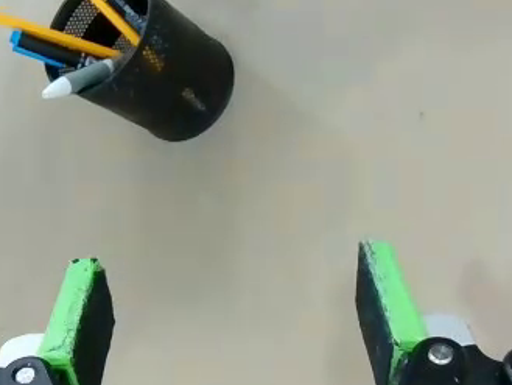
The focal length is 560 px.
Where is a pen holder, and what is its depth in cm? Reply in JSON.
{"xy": [170, 86], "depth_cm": 33.2}
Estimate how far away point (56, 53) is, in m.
0.33
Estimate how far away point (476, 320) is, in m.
0.27
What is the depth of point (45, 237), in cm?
42.7
